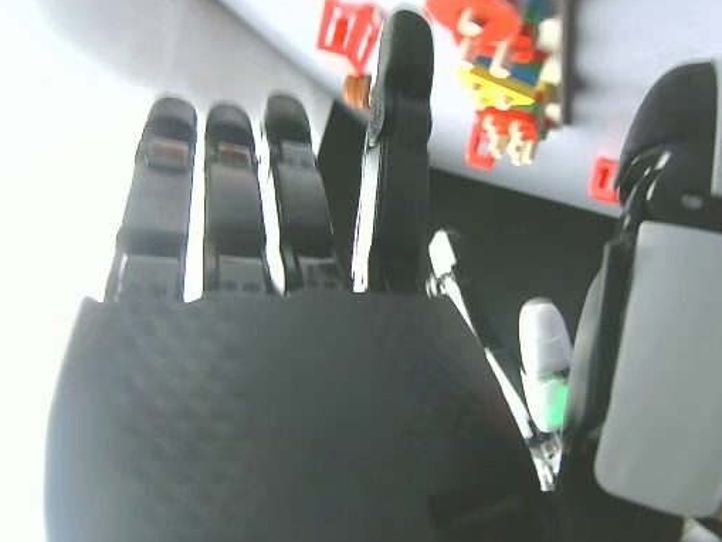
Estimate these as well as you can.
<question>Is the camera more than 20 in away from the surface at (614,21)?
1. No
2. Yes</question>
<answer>1. No</answer>
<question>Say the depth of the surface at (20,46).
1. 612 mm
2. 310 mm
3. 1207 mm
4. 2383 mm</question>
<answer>2. 310 mm</answer>
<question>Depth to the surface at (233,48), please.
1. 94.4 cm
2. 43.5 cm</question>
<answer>2. 43.5 cm</answer>
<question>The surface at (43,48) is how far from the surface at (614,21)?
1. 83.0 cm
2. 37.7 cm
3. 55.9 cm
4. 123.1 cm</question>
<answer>2. 37.7 cm</answer>
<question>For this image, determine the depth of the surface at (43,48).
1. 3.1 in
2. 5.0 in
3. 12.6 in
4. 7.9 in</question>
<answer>3. 12.6 in</answer>
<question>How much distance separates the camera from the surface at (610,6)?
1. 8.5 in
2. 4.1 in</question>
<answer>1. 8.5 in</answer>
